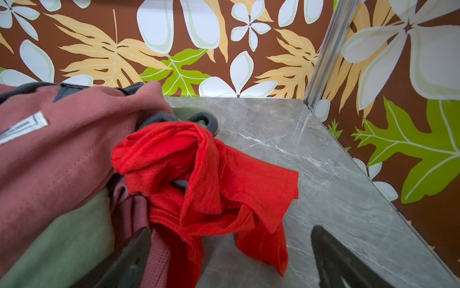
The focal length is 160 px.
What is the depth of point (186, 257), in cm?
15.5
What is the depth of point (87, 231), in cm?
10.2
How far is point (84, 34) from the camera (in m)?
0.368
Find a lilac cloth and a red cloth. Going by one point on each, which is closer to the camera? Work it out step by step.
Lilac cloth: at (128, 206), depth ≈ 14.2 cm
Red cloth: at (241, 192), depth ≈ 16.9 cm
Comparison: 14.2 < 16.9
Answer: lilac cloth
